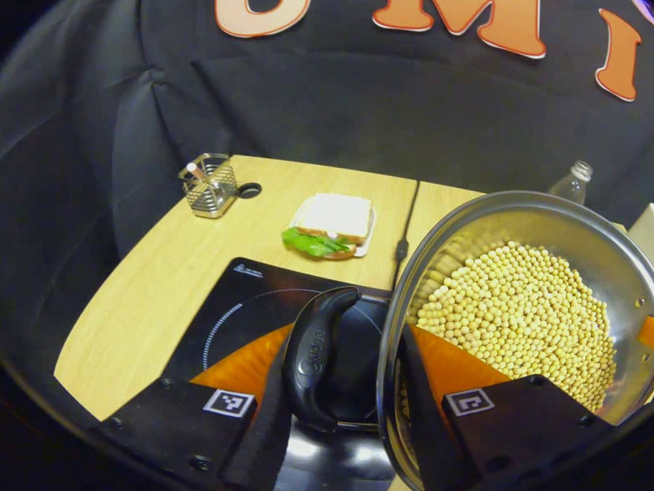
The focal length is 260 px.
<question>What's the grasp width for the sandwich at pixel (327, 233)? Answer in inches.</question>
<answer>Close to 4.7 in.</answer>
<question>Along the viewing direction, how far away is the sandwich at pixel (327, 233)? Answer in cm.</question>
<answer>Looks like 38.8 cm.</answer>
